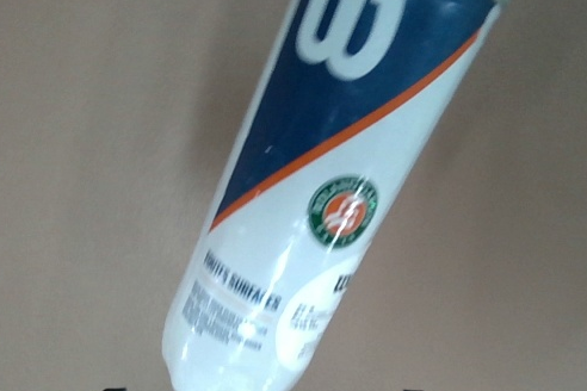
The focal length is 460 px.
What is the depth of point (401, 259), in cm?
25.9
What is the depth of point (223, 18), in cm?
21.4
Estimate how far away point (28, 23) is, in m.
0.215
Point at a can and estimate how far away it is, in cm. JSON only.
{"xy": [383, 31], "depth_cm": 14.8}
